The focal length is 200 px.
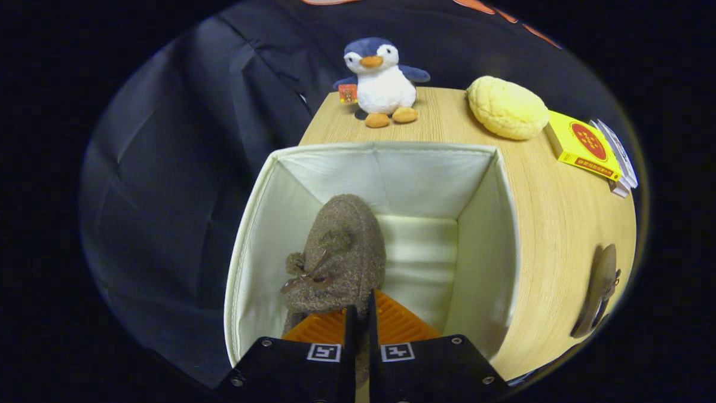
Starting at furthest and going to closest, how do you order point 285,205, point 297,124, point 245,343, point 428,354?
point 297,124 > point 285,205 > point 245,343 > point 428,354

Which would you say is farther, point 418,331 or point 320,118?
point 320,118

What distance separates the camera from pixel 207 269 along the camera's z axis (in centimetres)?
44.4

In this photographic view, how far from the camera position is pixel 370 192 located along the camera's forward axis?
214mm

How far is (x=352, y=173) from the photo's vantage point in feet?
0.60

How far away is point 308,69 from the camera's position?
0.57 m

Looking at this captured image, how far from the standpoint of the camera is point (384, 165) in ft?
0.53

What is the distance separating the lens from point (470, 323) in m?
0.12

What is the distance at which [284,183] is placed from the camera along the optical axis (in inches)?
7.27

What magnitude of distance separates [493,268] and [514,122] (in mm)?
307

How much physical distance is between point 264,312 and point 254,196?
0.397 ft

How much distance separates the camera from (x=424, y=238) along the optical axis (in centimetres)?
24.5

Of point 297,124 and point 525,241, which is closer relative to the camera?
point 525,241

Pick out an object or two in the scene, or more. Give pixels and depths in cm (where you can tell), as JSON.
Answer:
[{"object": "open storage box", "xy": [255, 229], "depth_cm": 14.7}, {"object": "table", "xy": [560, 229]}, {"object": "brown shoe", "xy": [339, 253]}]

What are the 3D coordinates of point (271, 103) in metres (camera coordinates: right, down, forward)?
(-0.337, -0.446, 0.624)

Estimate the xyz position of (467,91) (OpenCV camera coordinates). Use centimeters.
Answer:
(23.9, -28.6, 31.9)

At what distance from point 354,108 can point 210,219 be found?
57.7cm

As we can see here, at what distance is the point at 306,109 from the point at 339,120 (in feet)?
1.33
